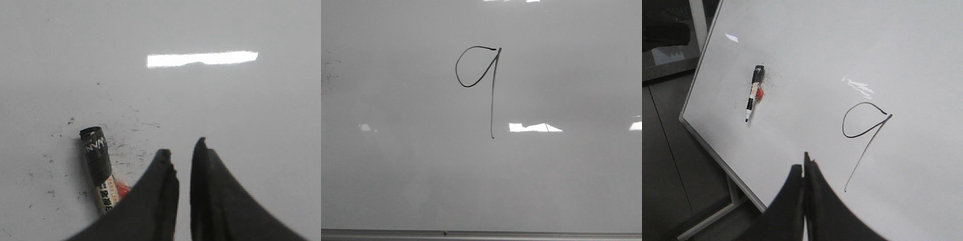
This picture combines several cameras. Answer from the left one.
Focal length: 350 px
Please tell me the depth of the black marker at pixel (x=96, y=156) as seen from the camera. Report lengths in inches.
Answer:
It's roughly 12.1 in from the lens.
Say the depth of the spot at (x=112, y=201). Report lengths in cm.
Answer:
Its depth is about 31.9 cm.
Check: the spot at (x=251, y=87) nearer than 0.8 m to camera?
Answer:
Yes
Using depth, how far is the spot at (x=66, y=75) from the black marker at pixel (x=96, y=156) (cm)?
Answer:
Roughly 8.0 cm in a straight line.
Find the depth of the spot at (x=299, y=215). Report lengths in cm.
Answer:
Around 36.5 cm.
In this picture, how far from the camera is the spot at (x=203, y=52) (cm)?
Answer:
It's 33.3 cm away.
